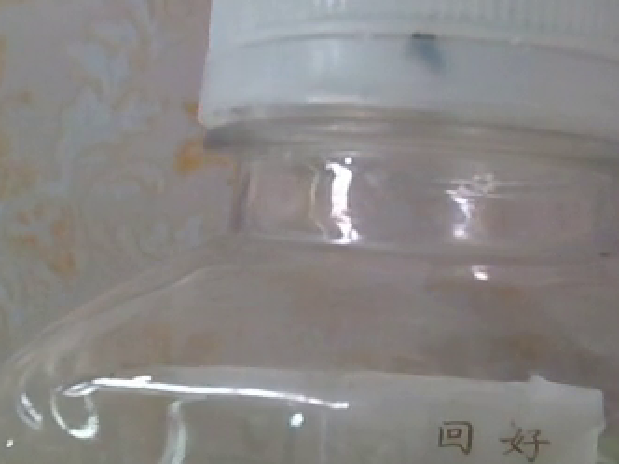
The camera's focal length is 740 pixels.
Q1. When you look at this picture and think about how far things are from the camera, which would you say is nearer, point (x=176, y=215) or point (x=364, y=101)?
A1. point (x=364, y=101)

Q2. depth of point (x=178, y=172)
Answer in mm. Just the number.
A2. 218

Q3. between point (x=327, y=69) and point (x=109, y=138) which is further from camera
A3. point (x=109, y=138)

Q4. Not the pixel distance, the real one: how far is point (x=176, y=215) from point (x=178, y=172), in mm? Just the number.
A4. 14

